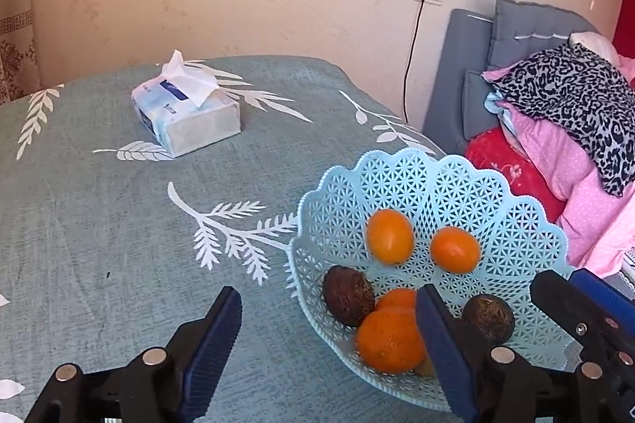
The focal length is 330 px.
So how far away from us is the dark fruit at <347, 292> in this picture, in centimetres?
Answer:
18.8 cm
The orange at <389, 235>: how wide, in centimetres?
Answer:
3.6 cm
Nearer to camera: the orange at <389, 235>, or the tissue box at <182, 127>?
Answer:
the orange
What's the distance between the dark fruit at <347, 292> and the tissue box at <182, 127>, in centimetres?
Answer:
23.6 cm
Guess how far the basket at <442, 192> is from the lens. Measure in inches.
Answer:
11.2 in
